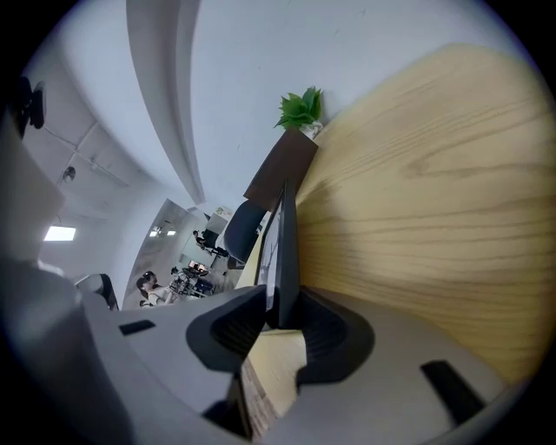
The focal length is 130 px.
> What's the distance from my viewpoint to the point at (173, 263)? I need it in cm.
362.6
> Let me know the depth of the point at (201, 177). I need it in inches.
54.8
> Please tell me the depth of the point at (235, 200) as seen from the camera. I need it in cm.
163.6
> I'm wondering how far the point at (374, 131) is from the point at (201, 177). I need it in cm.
170.8
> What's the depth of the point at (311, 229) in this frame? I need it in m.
0.189
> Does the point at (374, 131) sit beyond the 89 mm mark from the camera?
Yes.
